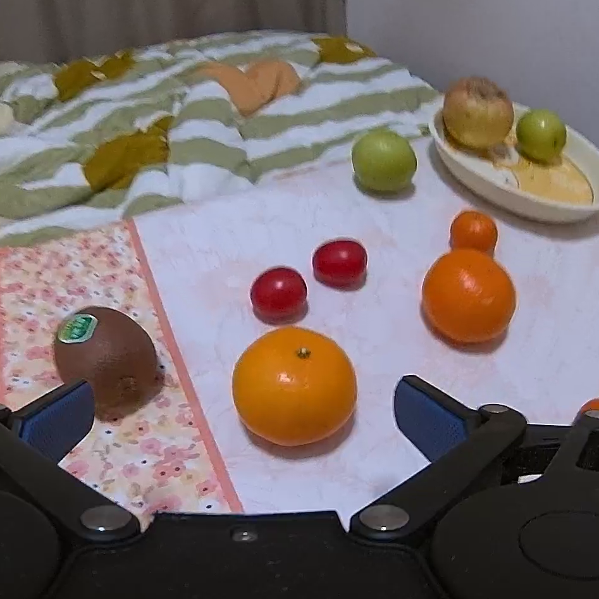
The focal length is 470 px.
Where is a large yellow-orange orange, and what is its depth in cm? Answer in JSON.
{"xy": [294, 381], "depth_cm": 20.5}
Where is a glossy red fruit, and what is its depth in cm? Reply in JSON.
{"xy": [339, 260], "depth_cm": 29.2}
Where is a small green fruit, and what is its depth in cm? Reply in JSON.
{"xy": [385, 160], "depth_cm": 34.9}
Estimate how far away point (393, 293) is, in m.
0.297
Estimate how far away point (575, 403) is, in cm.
22.7
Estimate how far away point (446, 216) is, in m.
0.354
